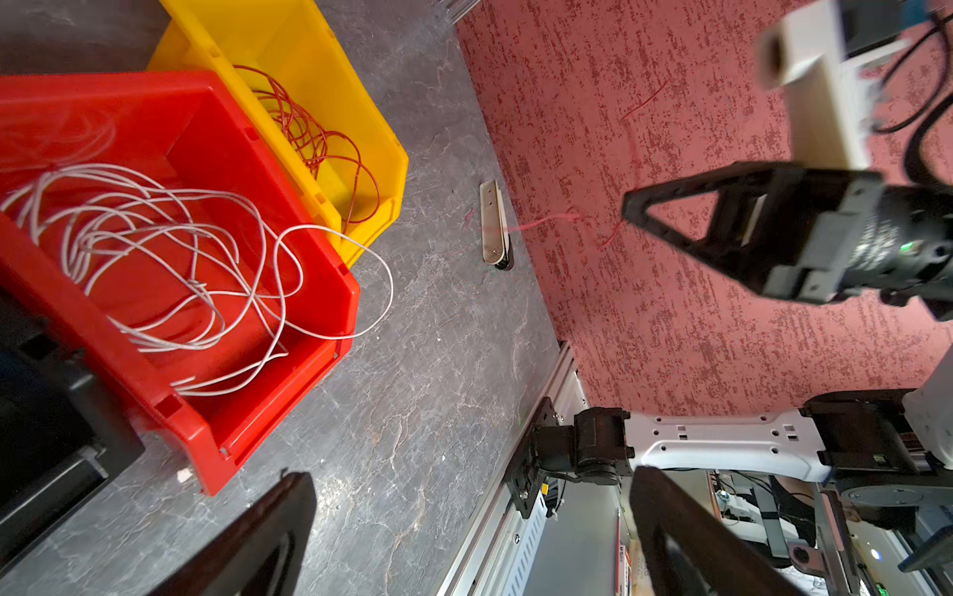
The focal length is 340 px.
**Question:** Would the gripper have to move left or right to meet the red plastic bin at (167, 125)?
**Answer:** left

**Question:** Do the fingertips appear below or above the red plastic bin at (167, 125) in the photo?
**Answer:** The fingertips appear below the red plastic bin at (167, 125) in the photo.

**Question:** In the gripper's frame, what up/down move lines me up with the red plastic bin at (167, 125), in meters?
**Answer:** Move the gripper 0.083 m up.

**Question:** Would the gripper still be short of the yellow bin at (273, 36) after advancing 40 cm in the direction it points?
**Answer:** no

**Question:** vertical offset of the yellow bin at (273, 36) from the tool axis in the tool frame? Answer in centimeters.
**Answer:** Shift 14.2 cm up.

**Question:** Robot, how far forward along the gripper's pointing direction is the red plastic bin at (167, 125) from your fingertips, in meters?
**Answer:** Roughly 0.146 m.

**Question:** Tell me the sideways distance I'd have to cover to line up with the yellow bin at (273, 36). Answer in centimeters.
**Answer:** About 16.3 cm left, I think.

